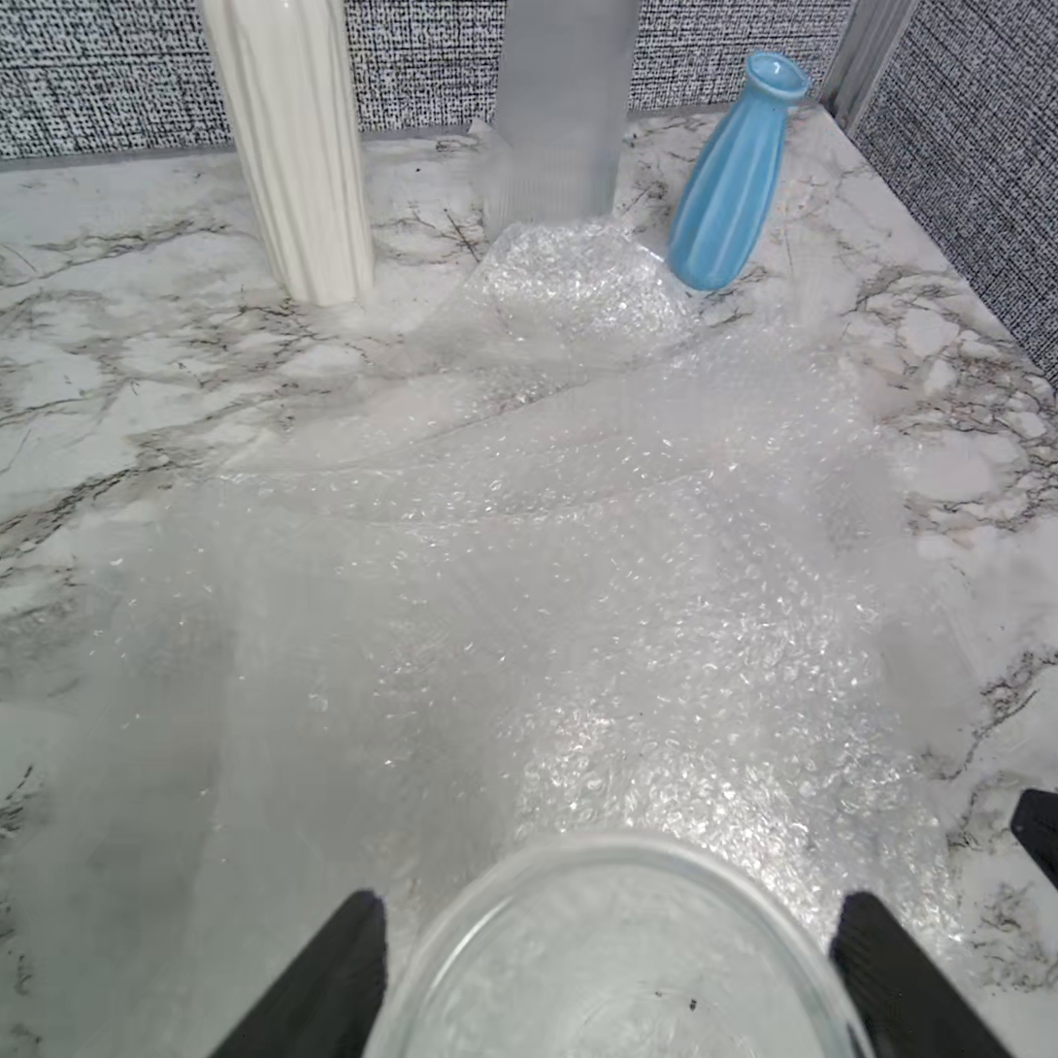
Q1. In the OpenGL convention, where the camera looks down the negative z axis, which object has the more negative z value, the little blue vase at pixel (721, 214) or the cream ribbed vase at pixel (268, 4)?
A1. The little blue vase.

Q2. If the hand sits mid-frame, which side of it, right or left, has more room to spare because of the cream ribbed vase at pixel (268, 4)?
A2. Right.

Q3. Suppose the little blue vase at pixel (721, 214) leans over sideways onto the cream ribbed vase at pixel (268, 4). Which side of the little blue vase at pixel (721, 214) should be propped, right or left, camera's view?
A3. Left.

